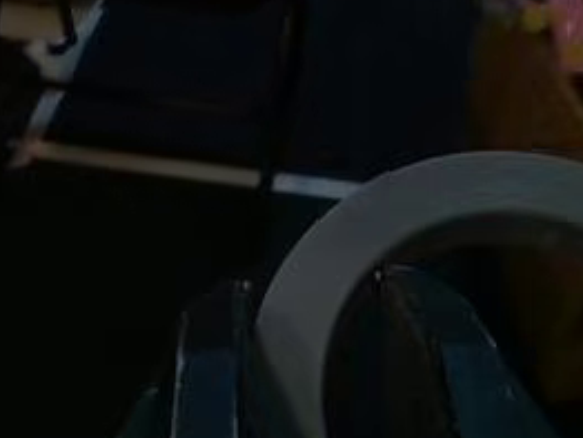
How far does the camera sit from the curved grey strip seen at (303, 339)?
96 mm

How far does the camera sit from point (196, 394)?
80 mm

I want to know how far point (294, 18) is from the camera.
1131 mm

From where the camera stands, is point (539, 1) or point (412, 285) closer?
Point (412, 285)

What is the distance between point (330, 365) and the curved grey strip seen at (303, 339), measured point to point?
4 mm

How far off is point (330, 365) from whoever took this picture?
97 mm

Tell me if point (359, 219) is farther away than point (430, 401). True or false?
True

